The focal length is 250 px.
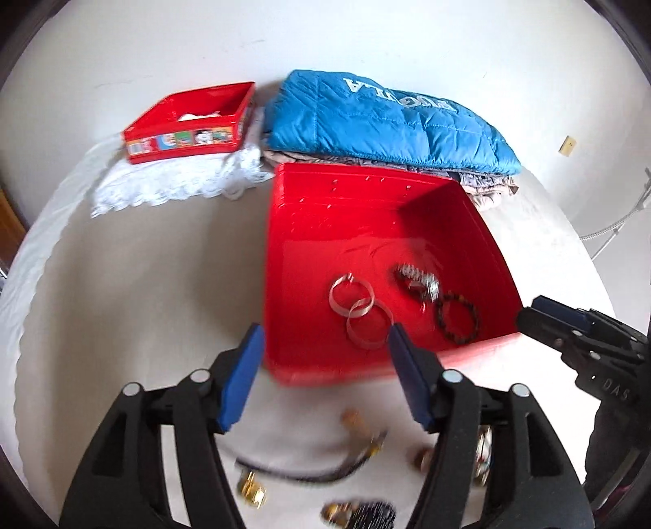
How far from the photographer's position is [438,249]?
31.5 centimetres

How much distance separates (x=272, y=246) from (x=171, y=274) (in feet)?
0.441

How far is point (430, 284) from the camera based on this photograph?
0.252 meters

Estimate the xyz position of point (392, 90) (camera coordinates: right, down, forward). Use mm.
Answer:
(140, -376, 422)

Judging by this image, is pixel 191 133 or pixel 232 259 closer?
pixel 232 259

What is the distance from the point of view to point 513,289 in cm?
21.2

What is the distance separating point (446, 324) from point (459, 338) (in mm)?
22

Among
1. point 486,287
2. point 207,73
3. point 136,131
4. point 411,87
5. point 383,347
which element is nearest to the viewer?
point 383,347

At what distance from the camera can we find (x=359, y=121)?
31.9cm

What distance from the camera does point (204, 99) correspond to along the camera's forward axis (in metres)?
0.451

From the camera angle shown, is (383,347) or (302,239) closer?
(383,347)

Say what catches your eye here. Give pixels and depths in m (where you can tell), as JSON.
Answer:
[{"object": "folded blue quilted jacket", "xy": [379, 117], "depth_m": 0.323}, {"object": "dark cord", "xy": [306, 479]}, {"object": "cream-covered bed", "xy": [134, 284], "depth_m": 0.228}, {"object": "large red box", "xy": [326, 211], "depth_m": 0.327}, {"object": "white lace cloth", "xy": [171, 182]}, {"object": "small red tin", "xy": [191, 121], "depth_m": 0.302}]

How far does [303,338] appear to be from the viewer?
0.227 m

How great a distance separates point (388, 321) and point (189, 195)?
1.036 feet

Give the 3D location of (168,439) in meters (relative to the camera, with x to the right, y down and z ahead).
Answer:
(-0.141, 0.153, 0.149)

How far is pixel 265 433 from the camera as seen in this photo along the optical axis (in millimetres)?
172

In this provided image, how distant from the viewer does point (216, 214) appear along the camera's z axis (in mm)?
302

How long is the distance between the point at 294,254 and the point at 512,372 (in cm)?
30.4
